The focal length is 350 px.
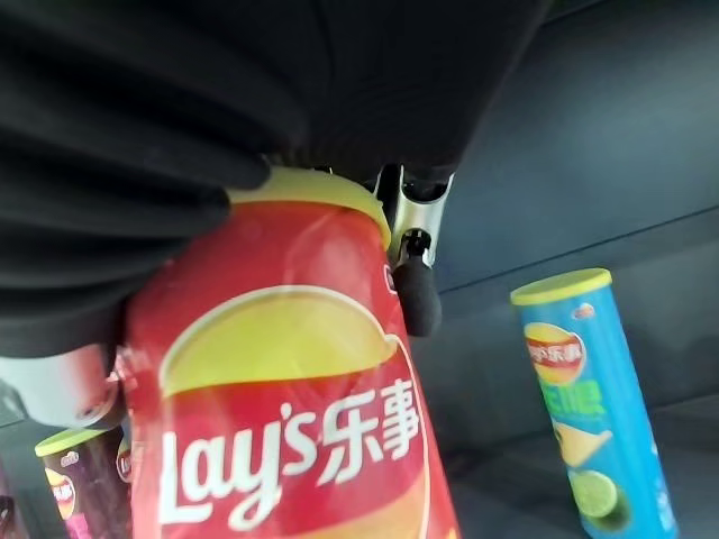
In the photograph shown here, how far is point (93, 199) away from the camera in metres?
0.05

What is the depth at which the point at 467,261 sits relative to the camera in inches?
17.53

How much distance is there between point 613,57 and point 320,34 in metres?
0.49

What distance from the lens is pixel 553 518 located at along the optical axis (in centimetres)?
28.0

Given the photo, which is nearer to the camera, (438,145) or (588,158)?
(438,145)

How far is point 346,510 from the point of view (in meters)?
0.06

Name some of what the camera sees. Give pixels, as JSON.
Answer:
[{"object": "blue can", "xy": [584, 392]}]

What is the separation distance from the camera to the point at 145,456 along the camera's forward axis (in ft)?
0.23

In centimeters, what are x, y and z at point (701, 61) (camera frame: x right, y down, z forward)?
(37.6, -23.8, 35.9)

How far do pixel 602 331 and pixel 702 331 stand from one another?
0.31 meters

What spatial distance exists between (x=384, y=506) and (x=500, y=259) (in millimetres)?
421

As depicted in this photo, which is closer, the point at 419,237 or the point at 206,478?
the point at 206,478

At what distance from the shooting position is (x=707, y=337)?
392mm

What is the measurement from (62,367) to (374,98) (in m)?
0.08

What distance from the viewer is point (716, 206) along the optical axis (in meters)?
0.38

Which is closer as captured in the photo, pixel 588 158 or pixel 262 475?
pixel 262 475

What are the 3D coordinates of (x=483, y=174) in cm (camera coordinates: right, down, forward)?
(17.0, -13.6, 42.7)

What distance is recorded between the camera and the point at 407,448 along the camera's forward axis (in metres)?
0.07
